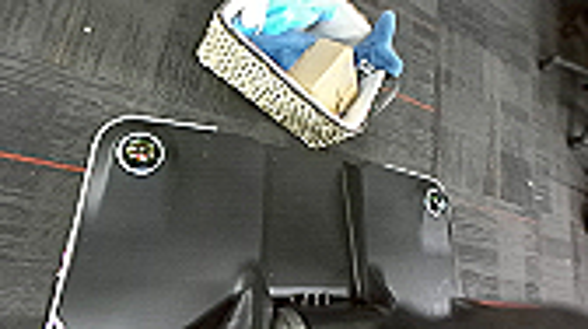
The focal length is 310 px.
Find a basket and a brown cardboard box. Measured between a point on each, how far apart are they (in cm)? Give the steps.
Basket: at (229, 54), depth ≈ 66.2 cm
Brown cardboard box: at (323, 71), depth ≈ 66.3 cm
Offset across the image ≈ 20.3 cm
Depth offset = 66.3 - 66.2 = 0.1 cm
Straight-line distance = √(offset across the image² + depth offset²) = √(20.3² + 0.1²) = 20.3 cm
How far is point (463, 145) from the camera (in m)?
1.156
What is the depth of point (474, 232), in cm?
111.2
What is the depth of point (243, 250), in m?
0.439
